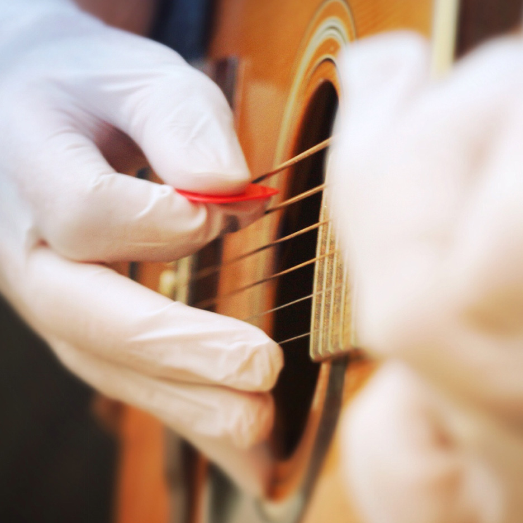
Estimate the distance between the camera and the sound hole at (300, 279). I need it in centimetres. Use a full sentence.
The camera is separated from the sound hole at (300, 279) by 23 cm.

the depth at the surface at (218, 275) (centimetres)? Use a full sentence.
The depth of the surface at (218, 275) is 25 cm.

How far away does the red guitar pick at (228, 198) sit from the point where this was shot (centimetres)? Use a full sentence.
The range from the camera to the red guitar pick at (228, 198) is 24 cm.

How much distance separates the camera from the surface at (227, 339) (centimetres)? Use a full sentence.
Measured from the camera, the surface at (227, 339) is 24 cm away.

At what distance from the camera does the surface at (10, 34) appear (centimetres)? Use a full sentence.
Seen from the camera, the surface at (10, 34) lies at a depth of 28 cm.

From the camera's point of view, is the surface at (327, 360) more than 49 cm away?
No

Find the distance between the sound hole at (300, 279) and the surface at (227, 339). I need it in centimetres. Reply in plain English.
Straight-line distance, the sound hole at (300, 279) to the surface at (227, 339): 3 cm.

